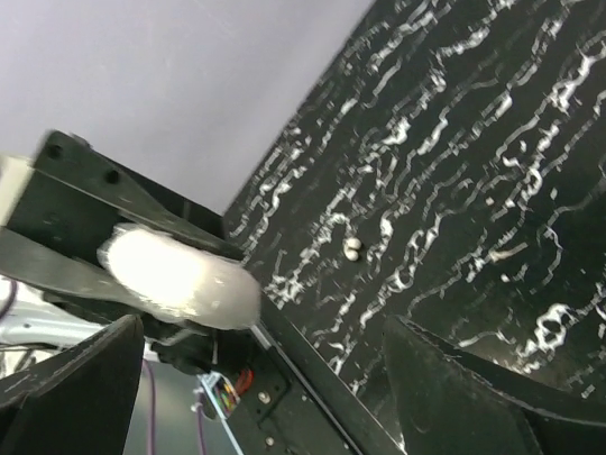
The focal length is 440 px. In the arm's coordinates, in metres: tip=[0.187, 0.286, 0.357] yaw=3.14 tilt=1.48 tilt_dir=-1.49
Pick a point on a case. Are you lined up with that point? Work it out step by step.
Case: at (176, 278)
Going straight down, the gripper lands at: (539, 453)
Gap right in the image ~ -0.021 m
Gap up in the image ~ 0.017 m
Image right, in the arm's axes = (cos(yaw), sin(yaw)) = (cos(3.14), sin(3.14)) = (-1.000, 0.002)
Image up, in the arm's axes = (-sin(yaw), cos(yaw)) = (-0.002, -1.000)
Move = gap right * image right + gap up * image up = -0.021 * (-1.000, 0.002) + 0.017 * (-0.002, -1.000) = (0.021, -0.017) m
Goal = tip + move = (0.187, 0.286) + (0.021, -0.017) = (0.208, 0.269) m
Distance to move = sqrt(0.021**2 + (-0.017)**2) = 0.027 m
Lined up (within 0.02 m)? 0.027 >= 0.02, so no
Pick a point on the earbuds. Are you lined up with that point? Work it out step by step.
Earbuds: at (350, 247)
Going straight down, the gripper lands at: (539, 453)
Gap right in the image ~ -0.137 m
Gap up in the image ~ 0.263 m
Image right, in the arm's axes = (cos(yaw), sin(yaw)) = (cos(3.14), sin(3.14)) = (-1.000, 0.002)
Image up, in the arm's axes = (-sin(yaw), cos(yaw)) = (-0.002, -1.000)
Move = gap right * image right + gap up * image up = -0.137 * (-1.000, 0.002) + 0.263 * (-0.002, -1.000) = (0.136, -0.263) m
Goal = tip + move = (0.187, 0.286) + (0.136, -0.263) = (0.323, 0.023) m
Distance to move = sqrt(0.136**2 + (-0.263)**2) = 0.296 m
Lined up (within 0.02 m)? 0.296 >= 0.02, so no
